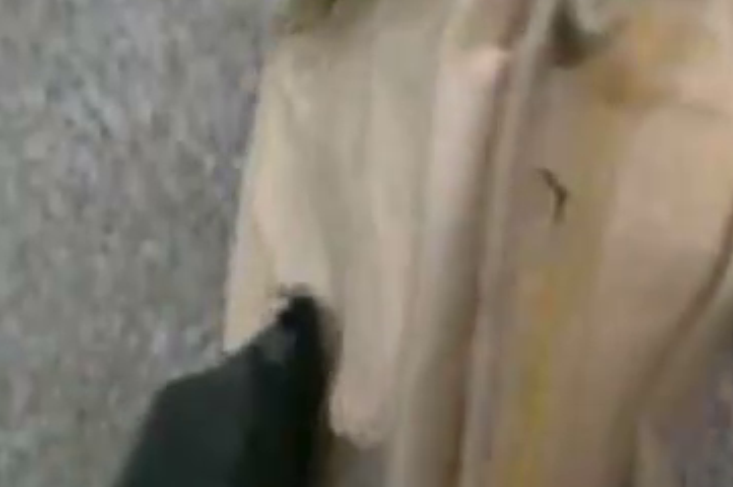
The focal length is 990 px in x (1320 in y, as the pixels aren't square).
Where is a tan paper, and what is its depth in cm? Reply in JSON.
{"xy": [636, 132], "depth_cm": 12.4}
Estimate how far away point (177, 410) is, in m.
0.101
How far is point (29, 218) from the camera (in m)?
0.136
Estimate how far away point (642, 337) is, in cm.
12.3
